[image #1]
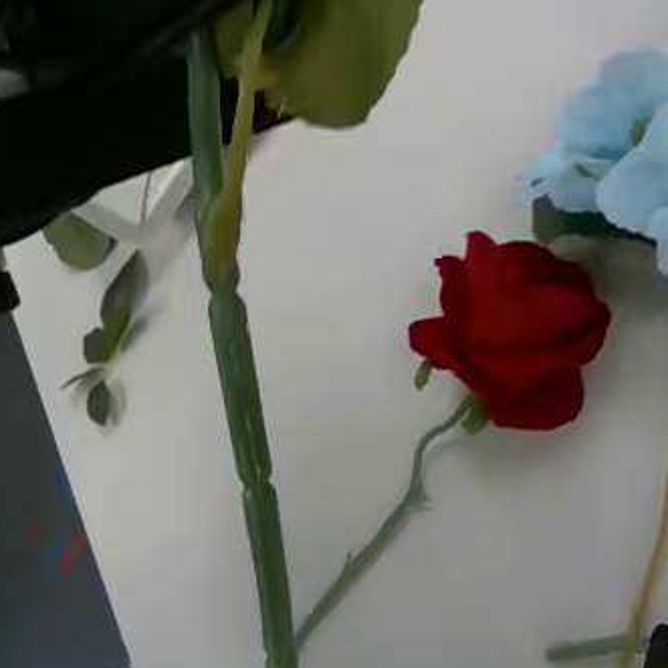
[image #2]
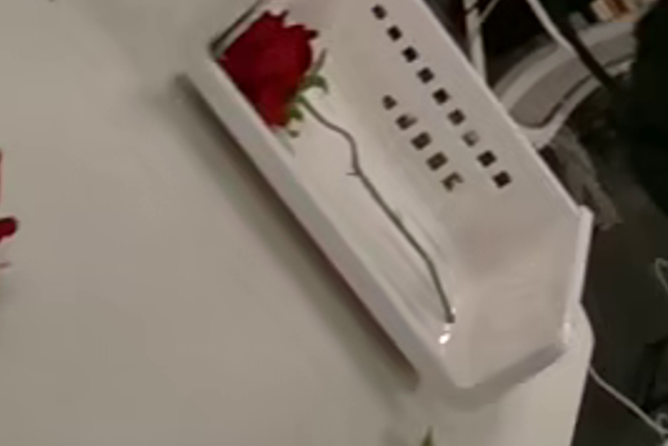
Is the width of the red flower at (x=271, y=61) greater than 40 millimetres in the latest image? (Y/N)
Y.
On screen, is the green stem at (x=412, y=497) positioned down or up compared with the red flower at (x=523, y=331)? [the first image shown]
Down.
